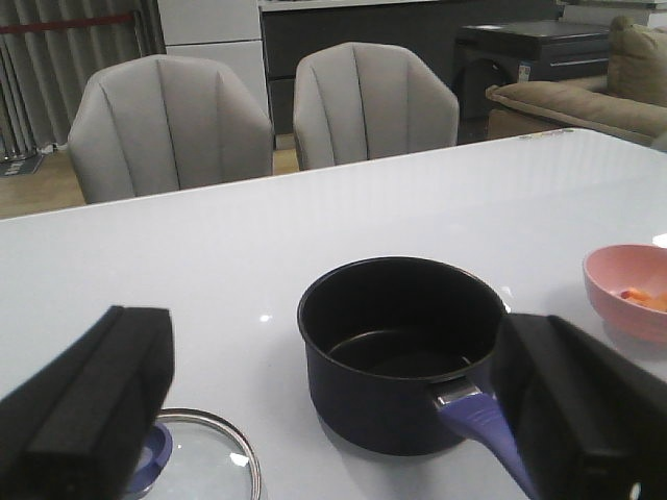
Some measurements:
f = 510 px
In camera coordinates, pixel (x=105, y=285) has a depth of 64 cm.
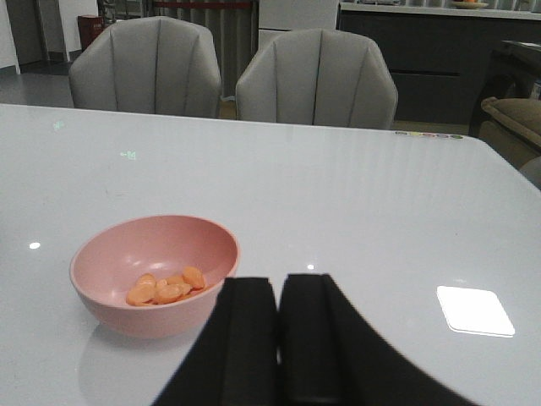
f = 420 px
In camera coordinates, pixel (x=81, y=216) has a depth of 51 cm.
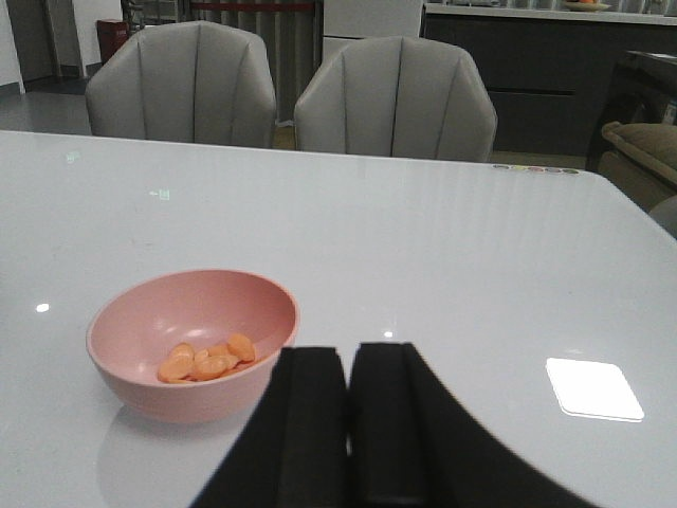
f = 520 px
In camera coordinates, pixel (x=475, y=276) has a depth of 54 cm.
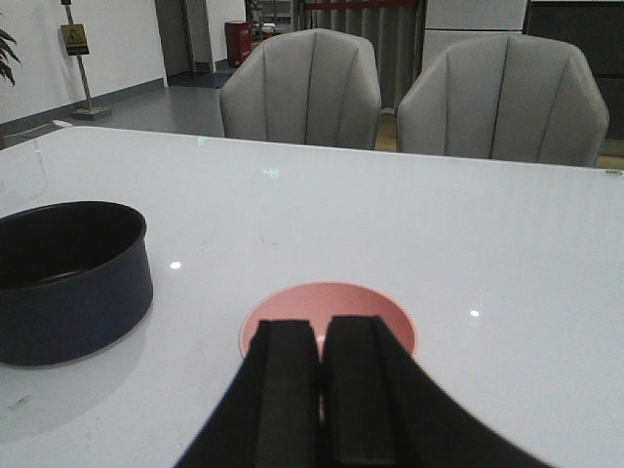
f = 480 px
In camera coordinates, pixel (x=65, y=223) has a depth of 53 cm.
